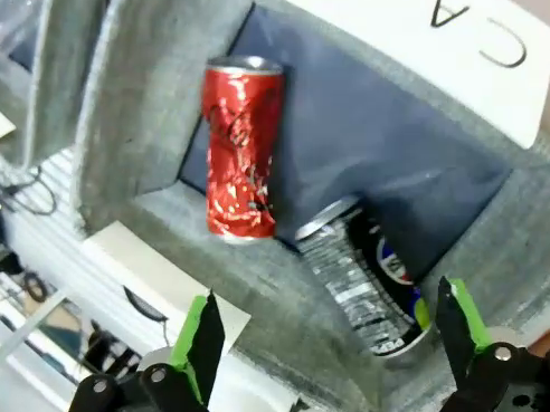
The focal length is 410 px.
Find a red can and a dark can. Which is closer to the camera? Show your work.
Red can: at (240, 151), depth ≈ 25.3 cm
Dark can: at (363, 274), depth ≈ 27.9 cm
Comparison: 25.3 < 27.9
Closer: red can
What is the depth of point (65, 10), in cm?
21.1
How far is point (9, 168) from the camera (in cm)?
28.1
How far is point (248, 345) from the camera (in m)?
0.274
